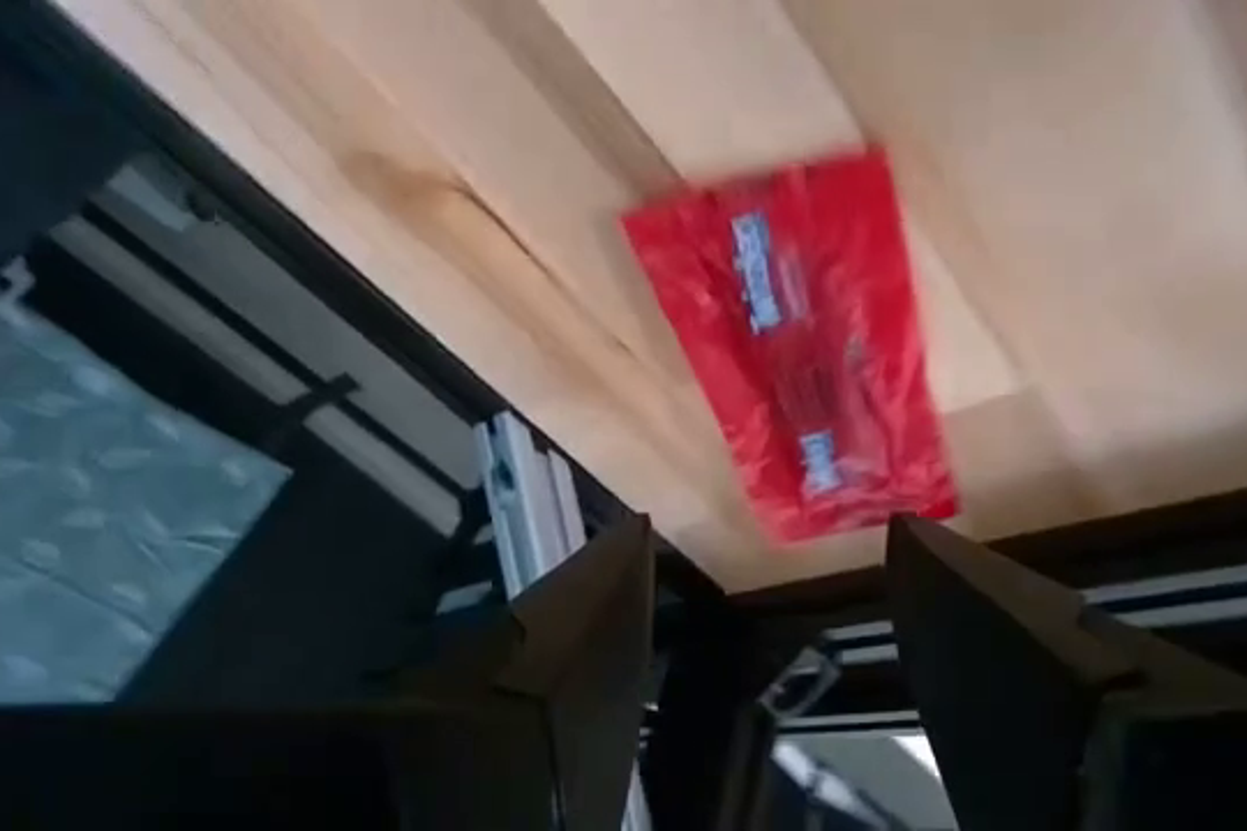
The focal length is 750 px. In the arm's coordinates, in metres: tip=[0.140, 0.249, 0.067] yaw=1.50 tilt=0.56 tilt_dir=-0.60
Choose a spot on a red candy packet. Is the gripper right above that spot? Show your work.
Red candy packet: at (795, 342)
Spot straight below the gripper: (862, 281)
Offset right in the picture ~ -0.012 m
Offset up in the picture ~ -0.017 m
Picture right, in the arm's axes = (cos(yaw), sin(yaw)) = (cos(1.50), sin(1.50)) = (0.071, 0.997)
Picture up, in the arm's axes = (-sin(yaw), cos(yaw)) = (-0.997, 0.071)
Move = offset right * picture right + offset up * picture up = -0.012 * (0.071, 0.997) + (-0.017) * (-0.997, 0.071) = (0.016, -0.013) m
New position = tip + move = (0.140, 0.249) + (0.016, -0.013) = (0.156, 0.236) m
Distance to move = sqrt(0.016**2 + (-0.013)**2) = 0.021 m
Lined up (within 0.02 m)? 0.021 >= 0.02, so no
